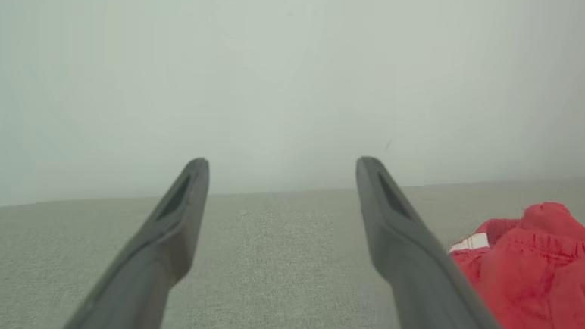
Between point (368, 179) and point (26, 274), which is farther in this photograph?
point (26, 274)

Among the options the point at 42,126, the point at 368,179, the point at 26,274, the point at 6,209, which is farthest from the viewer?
the point at 42,126

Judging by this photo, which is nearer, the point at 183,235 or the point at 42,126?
the point at 183,235

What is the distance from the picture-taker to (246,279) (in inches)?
12.11

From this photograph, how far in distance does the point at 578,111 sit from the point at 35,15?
864 millimetres

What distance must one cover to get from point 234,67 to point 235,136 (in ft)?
0.342

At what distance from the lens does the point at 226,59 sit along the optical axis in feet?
1.709

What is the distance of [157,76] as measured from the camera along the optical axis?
1.689 ft

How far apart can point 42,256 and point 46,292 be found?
0.056 m

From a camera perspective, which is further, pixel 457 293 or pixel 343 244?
pixel 343 244

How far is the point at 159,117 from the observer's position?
0.538 metres

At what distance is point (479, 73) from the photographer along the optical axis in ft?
1.942

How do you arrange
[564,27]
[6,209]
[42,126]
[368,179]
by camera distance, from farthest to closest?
[564,27], [42,126], [6,209], [368,179]

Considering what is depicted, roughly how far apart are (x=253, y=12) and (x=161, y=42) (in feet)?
0.439

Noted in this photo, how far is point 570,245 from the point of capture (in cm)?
23.6

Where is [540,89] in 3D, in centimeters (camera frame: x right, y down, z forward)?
(41.5, -12.5, 62.1)

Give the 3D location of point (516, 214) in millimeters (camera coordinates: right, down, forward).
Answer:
(248, 55, 414)

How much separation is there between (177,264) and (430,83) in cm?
57.7

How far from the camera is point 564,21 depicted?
579 millimetres

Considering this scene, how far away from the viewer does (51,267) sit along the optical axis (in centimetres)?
32.0

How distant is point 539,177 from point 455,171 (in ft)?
0.574

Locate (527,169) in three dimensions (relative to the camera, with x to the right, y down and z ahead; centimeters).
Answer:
(43.0, 0.9, 68.3)

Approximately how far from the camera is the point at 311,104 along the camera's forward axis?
0.568 m
